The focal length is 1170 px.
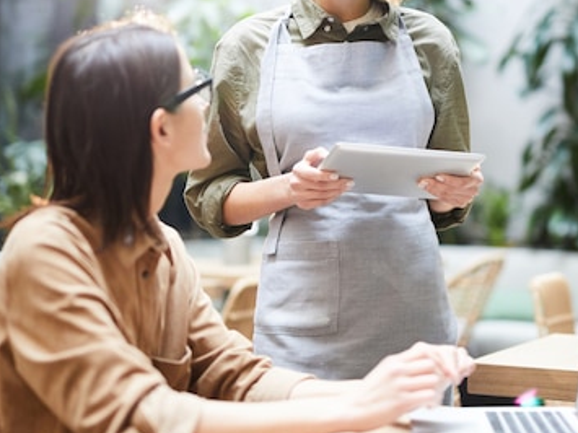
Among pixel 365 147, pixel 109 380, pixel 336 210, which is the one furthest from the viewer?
pixel 336 210

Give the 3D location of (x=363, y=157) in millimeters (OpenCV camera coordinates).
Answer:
(120, -95, 1870)

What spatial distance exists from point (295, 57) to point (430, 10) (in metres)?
5.37

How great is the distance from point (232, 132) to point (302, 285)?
35 centimetres

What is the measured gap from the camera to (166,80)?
154 centimetres

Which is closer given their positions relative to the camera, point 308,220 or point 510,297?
point 308,220

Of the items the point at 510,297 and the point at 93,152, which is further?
the point at 510,297

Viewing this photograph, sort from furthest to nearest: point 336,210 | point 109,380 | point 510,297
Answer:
1. point 510,297
2. point 336,210
3. point 109,380

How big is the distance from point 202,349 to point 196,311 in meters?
0.06

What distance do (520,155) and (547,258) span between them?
901mm

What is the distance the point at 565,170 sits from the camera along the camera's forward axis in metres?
7.25

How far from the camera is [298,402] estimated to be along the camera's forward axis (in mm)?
1484

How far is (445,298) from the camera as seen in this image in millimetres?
2295

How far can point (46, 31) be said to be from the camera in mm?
7042

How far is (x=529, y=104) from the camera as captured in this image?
7782mm

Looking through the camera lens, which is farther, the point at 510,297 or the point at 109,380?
the point at 510,297

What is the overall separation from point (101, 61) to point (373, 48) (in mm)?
891

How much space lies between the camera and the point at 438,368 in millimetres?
1478

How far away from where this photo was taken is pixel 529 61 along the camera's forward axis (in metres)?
7.10

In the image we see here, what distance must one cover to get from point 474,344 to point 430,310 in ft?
13.9

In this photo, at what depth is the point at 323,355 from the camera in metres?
2.18

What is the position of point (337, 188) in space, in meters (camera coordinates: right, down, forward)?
(0.09, -0.05, 2.06)

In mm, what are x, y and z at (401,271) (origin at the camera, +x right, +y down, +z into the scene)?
(213, 103, 2213)
